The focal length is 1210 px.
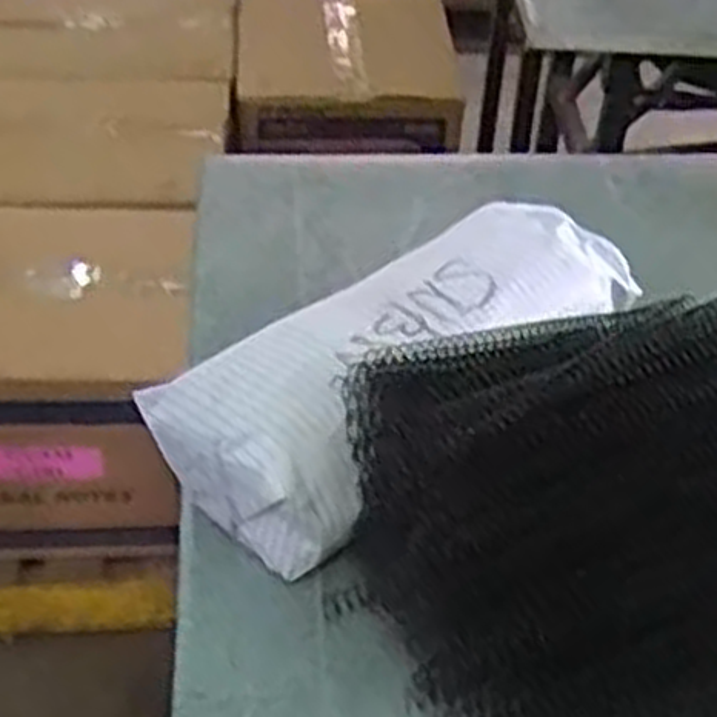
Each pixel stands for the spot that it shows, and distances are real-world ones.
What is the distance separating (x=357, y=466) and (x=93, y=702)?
1.245 metres

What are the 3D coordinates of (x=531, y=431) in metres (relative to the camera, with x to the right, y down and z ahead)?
(0.077, 0.032, 0.537)

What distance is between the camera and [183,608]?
0.582 meters

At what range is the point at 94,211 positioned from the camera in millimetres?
1827

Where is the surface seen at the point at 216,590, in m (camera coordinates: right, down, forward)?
(-0.070, 0.113, 0.594)

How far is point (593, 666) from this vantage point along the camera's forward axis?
1.647 ft

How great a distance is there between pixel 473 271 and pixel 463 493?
0.163 m

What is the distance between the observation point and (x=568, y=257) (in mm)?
678

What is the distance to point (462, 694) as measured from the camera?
50.0cm

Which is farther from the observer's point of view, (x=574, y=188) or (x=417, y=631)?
(x=574, y=188)

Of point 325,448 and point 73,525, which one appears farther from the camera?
point 73,525

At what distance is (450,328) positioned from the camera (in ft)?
2.040

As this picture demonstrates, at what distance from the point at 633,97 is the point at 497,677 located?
1280 mm

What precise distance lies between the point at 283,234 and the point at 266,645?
366 mm

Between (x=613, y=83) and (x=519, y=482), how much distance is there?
121.7cm

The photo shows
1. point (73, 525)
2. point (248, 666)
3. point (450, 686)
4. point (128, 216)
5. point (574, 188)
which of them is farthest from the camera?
point (128, 216)

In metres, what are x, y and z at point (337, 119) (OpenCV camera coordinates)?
(-0.032, -0.395, 2.087)

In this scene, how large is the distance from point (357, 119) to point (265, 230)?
1.272 meters

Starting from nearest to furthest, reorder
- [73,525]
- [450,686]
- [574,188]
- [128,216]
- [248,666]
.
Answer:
[450,686] → [248,666] → [574,188] → [73,525] → [128,216]

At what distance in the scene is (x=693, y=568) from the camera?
53.1 centimetres

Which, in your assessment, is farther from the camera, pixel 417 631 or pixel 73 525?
pixel 73 525

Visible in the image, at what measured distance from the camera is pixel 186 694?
0.542m

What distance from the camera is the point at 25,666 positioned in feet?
5.491
